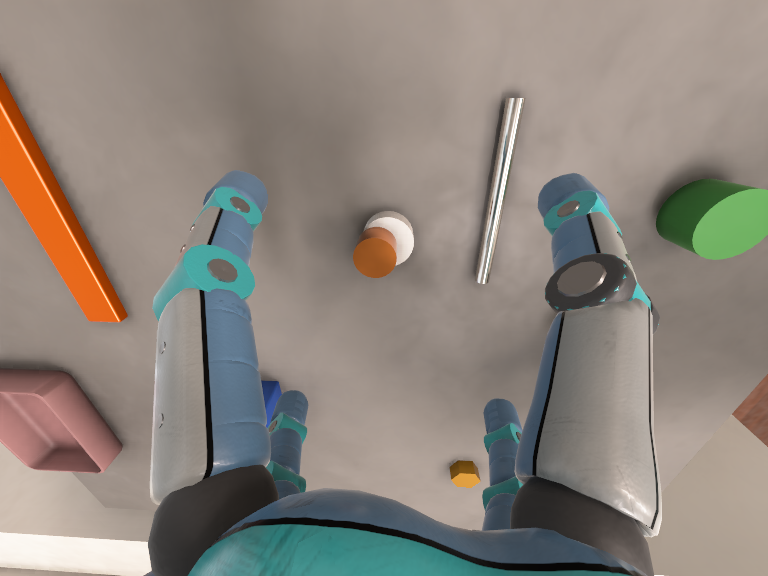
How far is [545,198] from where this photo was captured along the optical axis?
9.0 centimetres

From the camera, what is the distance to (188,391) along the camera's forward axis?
4.5 cm

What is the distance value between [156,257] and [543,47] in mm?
279

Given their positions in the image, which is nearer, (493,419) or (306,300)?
(493,419)

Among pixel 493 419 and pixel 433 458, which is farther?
pixel 433 458

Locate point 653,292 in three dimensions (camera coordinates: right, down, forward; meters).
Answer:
(0.196, 0.003, 0.217)

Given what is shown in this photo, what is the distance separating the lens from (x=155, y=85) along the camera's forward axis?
0.168 m

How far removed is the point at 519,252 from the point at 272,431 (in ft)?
0.602

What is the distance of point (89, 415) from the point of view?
0.309 metres

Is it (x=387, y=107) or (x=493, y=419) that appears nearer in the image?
(x=493, y=419)

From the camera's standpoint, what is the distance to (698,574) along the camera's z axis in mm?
411

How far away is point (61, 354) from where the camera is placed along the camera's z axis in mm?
281

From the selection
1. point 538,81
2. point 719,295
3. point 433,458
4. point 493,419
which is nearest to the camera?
point 493,419

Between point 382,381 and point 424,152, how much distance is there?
7.72 inches

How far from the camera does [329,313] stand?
0.241 m

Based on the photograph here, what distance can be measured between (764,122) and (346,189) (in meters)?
0.234

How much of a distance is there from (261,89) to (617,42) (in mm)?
186

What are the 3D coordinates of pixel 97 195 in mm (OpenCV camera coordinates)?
(-193, -62, 202)

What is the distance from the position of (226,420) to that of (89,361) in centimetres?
35.4

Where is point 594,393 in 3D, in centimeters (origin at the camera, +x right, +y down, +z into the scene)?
(3.1, 1.6, 4.4)

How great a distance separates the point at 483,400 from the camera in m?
0.283

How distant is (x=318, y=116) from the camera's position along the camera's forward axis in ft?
0.563

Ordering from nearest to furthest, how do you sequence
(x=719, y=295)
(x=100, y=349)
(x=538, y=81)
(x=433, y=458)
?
(x=538, y=81) → (x=719, y=295) → (x=100, y=349) → (x=433, y=458)
